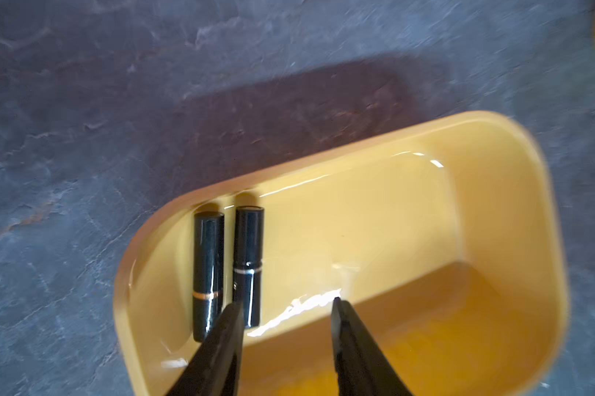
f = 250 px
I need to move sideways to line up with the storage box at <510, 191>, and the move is 15 cm right.
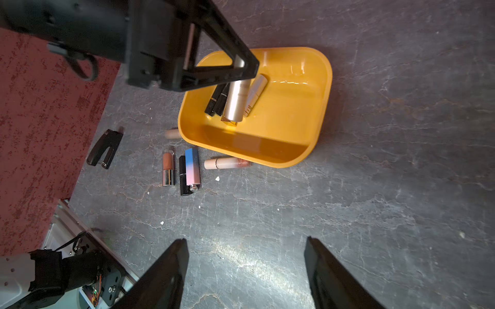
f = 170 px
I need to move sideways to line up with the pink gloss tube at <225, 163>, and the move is 4 cm left.
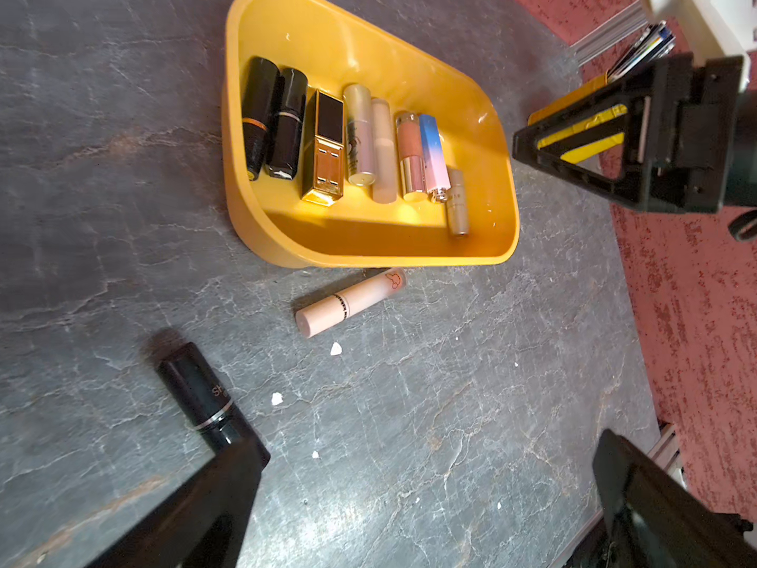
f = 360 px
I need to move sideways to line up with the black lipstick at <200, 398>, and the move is 12 cm left.
